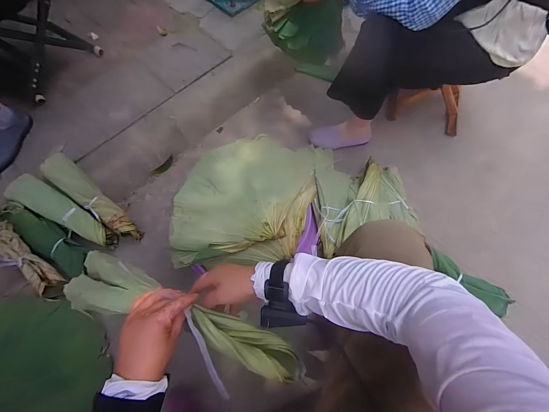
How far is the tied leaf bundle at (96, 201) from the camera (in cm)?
94.4
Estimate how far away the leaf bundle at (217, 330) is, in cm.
44.5
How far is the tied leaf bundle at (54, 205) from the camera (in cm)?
92.1
